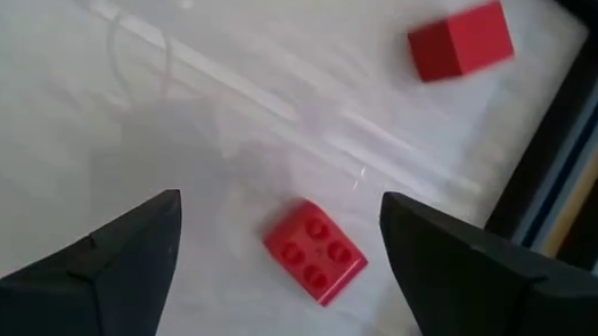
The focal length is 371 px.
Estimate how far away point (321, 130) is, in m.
0.192
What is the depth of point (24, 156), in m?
0.170
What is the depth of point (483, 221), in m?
0.210
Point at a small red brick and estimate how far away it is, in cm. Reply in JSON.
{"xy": [317, 252], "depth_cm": 17.8}
